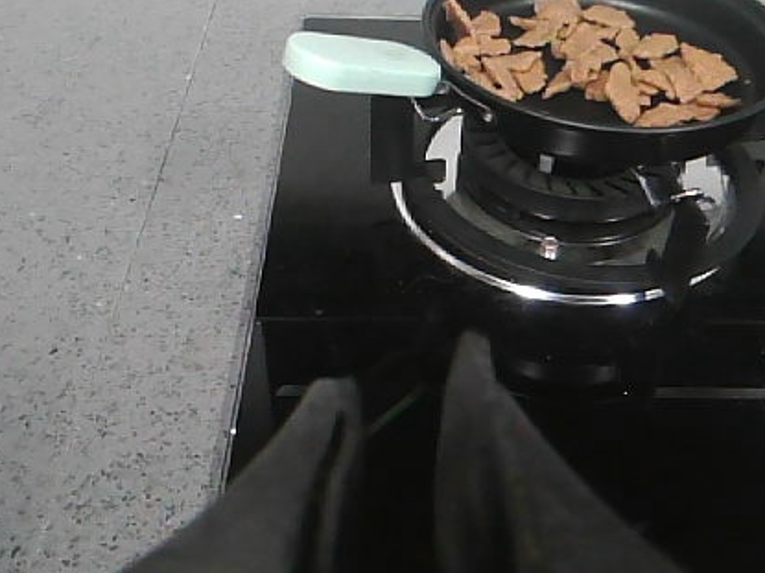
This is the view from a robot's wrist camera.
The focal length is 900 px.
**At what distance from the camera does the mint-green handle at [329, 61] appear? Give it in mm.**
315 millimetres

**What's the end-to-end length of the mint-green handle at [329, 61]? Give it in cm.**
6.1 centimetres

